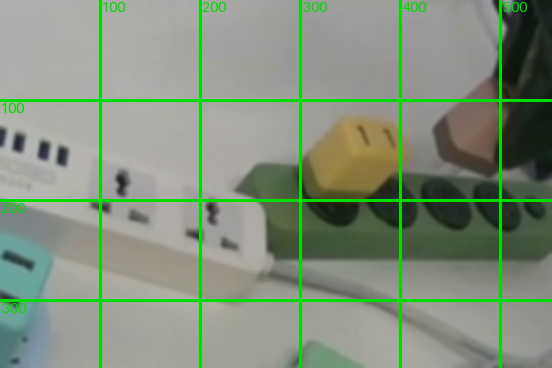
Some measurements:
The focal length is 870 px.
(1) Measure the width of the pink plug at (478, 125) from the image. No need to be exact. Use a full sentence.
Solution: The pink plug at (478, 125) is approximately 3 centimetres in width.
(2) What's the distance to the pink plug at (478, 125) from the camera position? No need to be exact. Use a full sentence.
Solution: The z-distance from the camera to the pink plug at (478, 125) is 44 centimetres.
